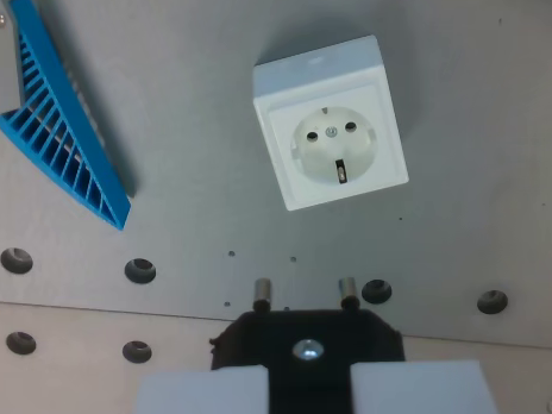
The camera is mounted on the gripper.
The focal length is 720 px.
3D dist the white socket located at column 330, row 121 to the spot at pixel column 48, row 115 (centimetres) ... 13.5
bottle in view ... No.
